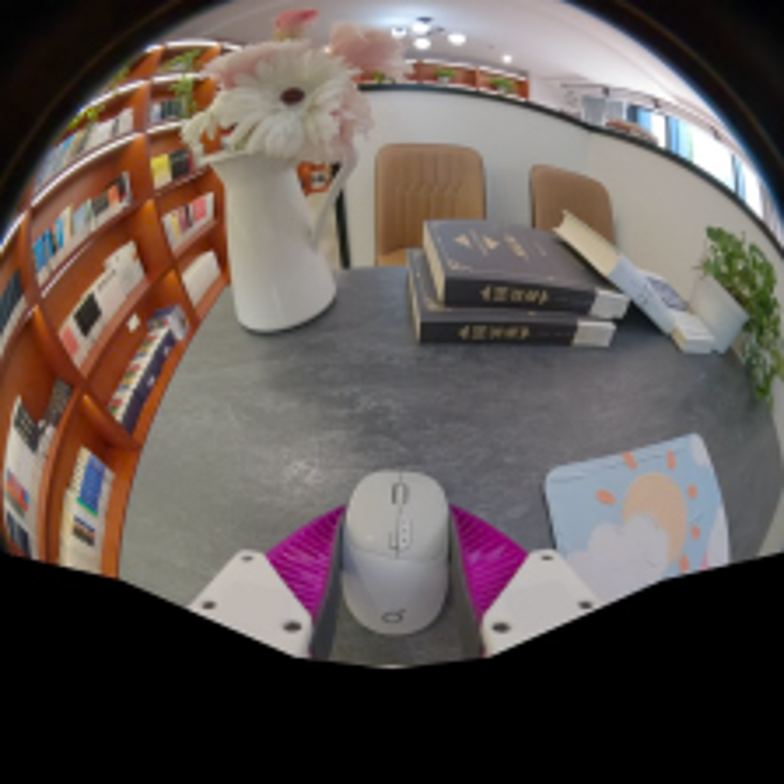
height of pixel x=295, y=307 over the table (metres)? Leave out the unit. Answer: 0.026
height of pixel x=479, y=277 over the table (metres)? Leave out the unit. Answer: 0.065
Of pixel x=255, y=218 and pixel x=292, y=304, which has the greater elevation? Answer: pixel x=255, y=218
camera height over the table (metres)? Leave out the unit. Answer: 0.201
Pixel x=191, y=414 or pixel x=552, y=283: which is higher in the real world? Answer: pixel x=552, y=283
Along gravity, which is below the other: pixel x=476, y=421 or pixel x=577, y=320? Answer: pixel x=476, y=421
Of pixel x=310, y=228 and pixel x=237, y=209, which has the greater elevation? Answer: pixel x=237, y=209
